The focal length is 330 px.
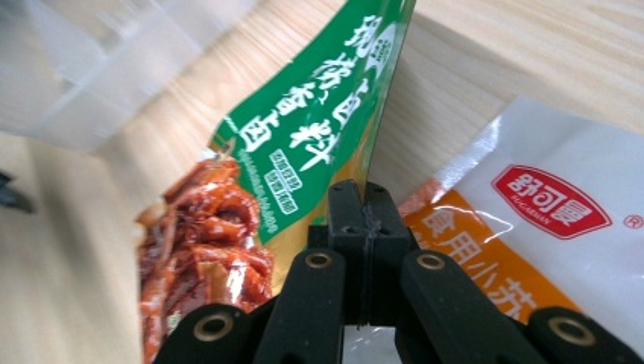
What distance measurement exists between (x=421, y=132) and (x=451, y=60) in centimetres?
5.0

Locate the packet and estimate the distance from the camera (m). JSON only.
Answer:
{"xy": [304, 143], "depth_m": 0.165}

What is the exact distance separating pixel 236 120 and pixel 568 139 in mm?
167

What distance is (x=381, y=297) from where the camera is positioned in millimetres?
77

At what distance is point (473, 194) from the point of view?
0.151 m

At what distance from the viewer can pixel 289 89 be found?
7.31 inches

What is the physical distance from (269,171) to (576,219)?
5.14 inches

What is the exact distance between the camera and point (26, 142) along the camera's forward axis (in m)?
0.316

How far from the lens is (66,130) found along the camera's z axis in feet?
0.821

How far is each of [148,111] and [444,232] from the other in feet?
0.813

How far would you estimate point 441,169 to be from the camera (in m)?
0.175

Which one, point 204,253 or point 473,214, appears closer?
point 473,214

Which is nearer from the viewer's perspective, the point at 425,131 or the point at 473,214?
the point at 473,214

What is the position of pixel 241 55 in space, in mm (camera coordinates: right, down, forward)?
(-63, -99, 258)

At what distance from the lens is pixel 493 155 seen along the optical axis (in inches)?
6.54

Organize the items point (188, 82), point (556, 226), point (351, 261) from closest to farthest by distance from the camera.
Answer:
point (351, 261) < point (556, 226) < point (188, 82)

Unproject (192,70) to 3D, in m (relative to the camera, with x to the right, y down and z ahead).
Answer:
(-0.106, -0.092, 0.271)

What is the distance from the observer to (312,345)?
0.048 meters
